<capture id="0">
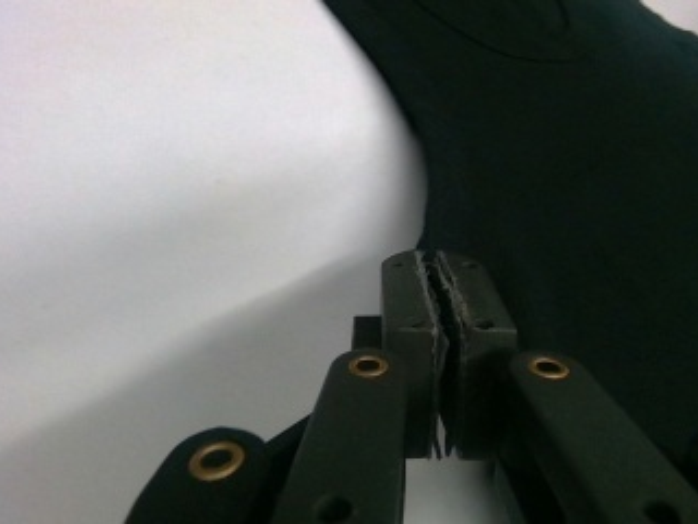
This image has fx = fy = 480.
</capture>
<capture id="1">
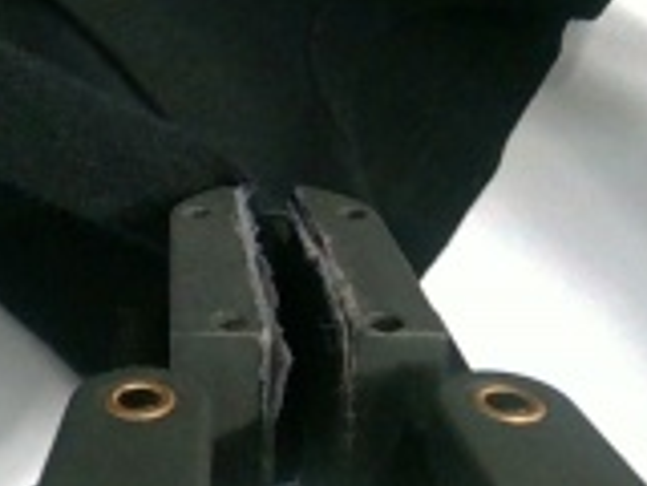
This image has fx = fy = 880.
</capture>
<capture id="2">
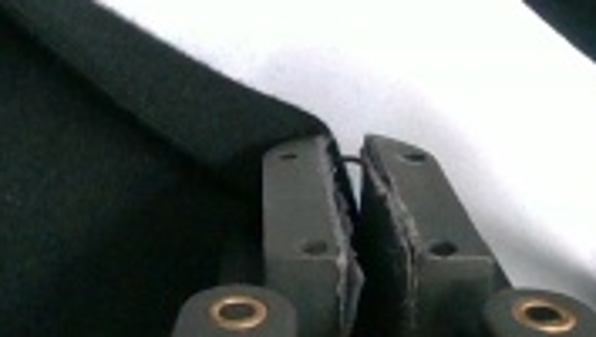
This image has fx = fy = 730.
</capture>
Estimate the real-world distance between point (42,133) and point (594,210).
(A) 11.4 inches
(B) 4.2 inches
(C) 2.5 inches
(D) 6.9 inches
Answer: (D)
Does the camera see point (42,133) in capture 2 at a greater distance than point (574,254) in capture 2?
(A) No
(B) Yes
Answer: (A)
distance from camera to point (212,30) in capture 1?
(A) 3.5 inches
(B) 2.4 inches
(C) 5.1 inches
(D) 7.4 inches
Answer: (D)
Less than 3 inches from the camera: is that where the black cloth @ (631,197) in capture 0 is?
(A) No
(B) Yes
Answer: (A)
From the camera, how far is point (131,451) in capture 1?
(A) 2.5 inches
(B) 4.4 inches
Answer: (A)
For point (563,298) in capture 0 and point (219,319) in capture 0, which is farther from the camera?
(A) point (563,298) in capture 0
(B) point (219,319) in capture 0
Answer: (A)
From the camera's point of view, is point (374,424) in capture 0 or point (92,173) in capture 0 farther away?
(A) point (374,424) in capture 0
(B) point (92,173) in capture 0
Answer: (B)
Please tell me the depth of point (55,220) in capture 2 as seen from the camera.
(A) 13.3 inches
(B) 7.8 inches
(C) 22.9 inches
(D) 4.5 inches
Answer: (D)
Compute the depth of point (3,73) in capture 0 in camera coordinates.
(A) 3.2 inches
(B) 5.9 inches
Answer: (B)
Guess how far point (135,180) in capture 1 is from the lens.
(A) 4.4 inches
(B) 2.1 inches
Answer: (A)
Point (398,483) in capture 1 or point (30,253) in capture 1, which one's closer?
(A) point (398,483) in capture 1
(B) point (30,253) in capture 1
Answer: (A)
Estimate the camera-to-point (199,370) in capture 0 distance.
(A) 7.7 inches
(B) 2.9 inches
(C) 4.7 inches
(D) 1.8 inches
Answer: (C)
